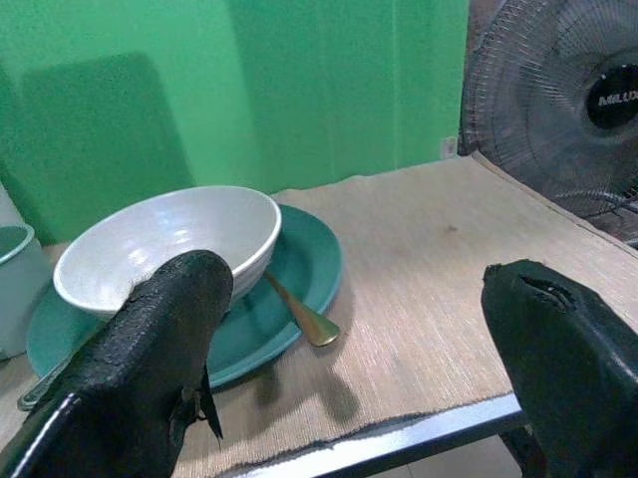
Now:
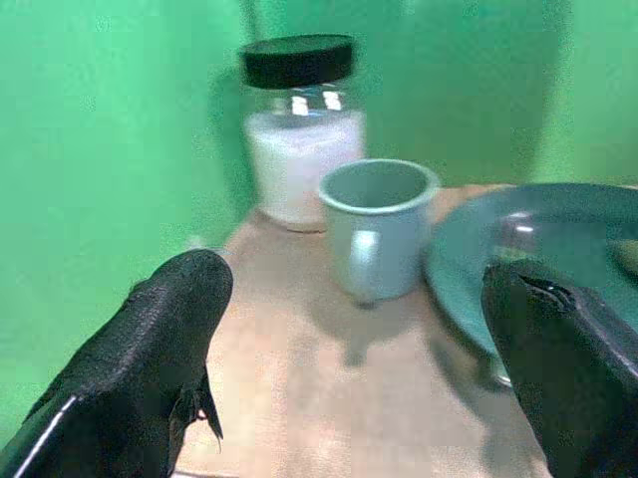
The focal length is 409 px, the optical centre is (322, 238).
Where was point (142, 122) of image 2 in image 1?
out of view
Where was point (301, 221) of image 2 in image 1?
out of view
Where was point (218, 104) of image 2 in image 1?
out of view
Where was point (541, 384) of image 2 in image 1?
on the gripper
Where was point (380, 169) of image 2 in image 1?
out of view
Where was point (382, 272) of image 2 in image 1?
out of view
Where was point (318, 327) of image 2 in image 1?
out of view
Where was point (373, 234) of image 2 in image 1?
out of view
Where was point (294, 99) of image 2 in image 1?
out of view
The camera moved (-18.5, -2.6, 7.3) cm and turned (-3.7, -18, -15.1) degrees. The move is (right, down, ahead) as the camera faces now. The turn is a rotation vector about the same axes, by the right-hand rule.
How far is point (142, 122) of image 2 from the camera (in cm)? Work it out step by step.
Same point in image 1: out of view, so can't triangulate
Depth by eye ≈ 27.0 cm
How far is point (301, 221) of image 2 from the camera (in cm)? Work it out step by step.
Same point in image 1: out of view, so can't triangulate
Depth by eye ≈ 36.8 cm
